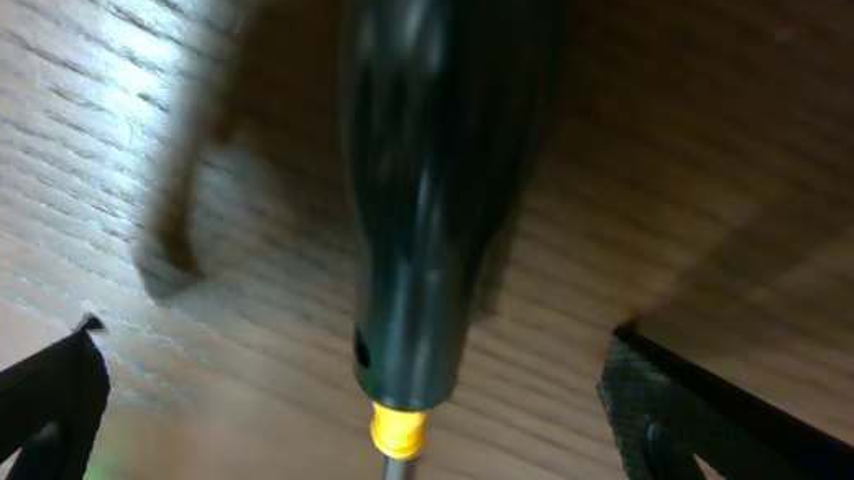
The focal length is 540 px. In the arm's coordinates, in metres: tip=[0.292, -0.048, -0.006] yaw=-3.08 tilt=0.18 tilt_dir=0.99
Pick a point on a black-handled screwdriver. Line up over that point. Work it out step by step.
Black-handled screwdriver: at (450, 27)
Where the gripper would land: (353, 342)
Gap right in the image ≈ 0.011 m
Gap up in the image ≈ 0.064 m
Image right, in the arm's axes = (cos(yaw), sin(yaw)) = (cos(-3.08), sin(-3.08)) = (-0.998, -0.062)
Image up, in the arm's axes = (-sin(yaw), cos(yaw)) = (0.062, -0.998)
Move = gap right · image right + gap up · image up = 0.011 · (-0.998, -0.062) + 0.064 · (0.062, -0.998) = (-0.007, -0.065) m
Goal = tip + move = (0.292, -0.048) + (-0.007, -0.065) = (0.285, -0.113) m
Length of the move = √((-0.007)² + (-0.065)²) = 0.065 m
Lined up before the move (within 0.02 m)? 0.065 ≥ 0.02, so no
